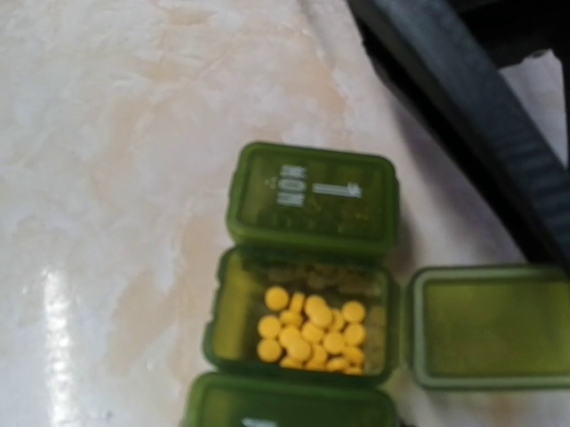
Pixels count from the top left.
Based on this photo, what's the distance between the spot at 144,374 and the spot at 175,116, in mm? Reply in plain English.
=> The straight-line distance between the spot at 144,374 and the spot at 175,116 is 86 mm.
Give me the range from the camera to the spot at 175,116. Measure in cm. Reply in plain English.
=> From the viewpoint of this photo, the spot at 175,116 is 15.3 cm away.
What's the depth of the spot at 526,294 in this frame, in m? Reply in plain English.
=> The distance from the camera to the spot at 526,294 is 0.093 m.
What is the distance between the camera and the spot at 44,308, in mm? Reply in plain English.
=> The spot at 44,308 lies at roughly 114 mm from the camera.
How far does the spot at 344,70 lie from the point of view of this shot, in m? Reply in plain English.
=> The camera sees the spot at 344,70 at a depth of 0.170 m.
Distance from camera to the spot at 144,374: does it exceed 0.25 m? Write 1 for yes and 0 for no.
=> 0
